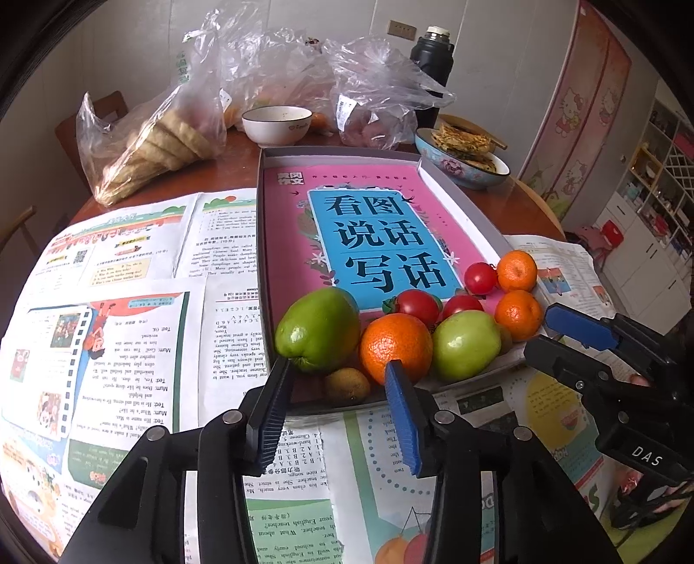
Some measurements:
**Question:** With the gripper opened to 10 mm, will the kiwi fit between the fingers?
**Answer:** no

